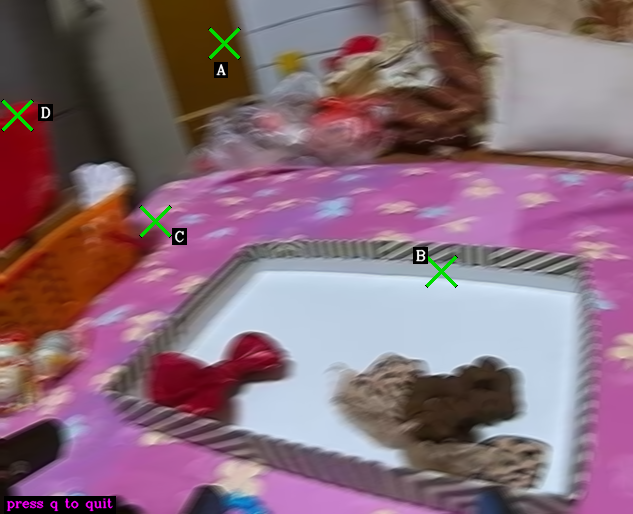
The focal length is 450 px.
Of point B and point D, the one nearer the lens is point B.
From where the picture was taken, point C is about 29.3 inches away.
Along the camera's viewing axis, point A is 49.9 inches out.
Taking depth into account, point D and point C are 13.0 inches apart.
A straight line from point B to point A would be 46.9 inches long.
